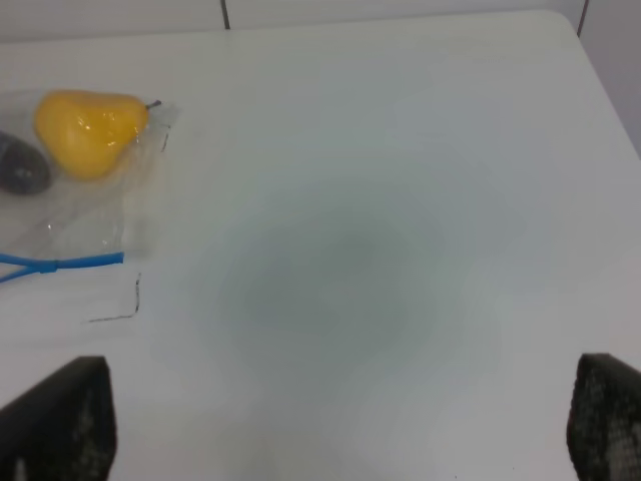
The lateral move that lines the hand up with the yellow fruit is 19.3 cm to the left.
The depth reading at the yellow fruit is 49.7 cm.
